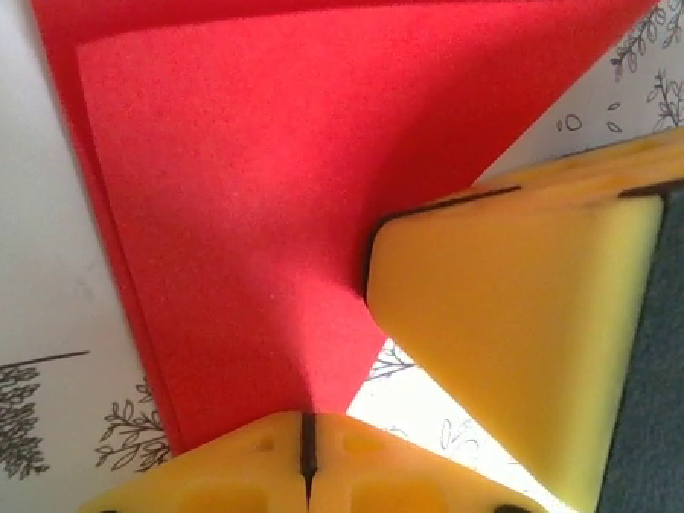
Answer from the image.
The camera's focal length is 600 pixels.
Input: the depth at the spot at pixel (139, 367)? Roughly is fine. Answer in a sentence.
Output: From the lens, the spot at pixel (139, 367) is about 76 mm away.
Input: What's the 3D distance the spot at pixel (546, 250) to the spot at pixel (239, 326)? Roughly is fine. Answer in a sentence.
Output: distance from the spot at pixel (546, 250) to the spot at pixel (239, 326) is roughly 41 mm
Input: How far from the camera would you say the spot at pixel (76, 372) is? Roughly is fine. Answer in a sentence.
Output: The spot at pixel (76, 372) lies at roughly 71 mm from the camera.
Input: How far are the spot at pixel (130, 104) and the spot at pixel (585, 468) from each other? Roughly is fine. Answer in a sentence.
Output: The segment joining the spot at pixel (130, 104) and the spot at pixel (585, 468) has a length of 63 mm.
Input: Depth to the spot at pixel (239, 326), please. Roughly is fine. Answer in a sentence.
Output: In this image, the depth of the spot at pixel (239, 326) is roughly 81 mm.
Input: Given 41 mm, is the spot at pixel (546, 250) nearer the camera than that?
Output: No
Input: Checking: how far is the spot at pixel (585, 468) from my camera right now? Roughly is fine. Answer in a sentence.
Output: In this image, the depth of the spot at pixel (585, 468) is roughly 65 mm.
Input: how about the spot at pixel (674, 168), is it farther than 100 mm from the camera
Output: No
